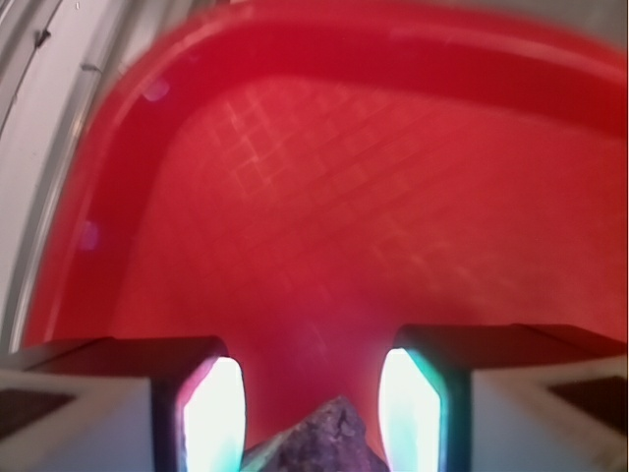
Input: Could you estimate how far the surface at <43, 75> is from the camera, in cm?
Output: 14 cm
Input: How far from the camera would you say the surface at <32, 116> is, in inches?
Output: 5 in
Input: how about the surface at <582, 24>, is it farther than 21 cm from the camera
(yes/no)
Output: no
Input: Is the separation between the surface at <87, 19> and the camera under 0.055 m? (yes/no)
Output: no
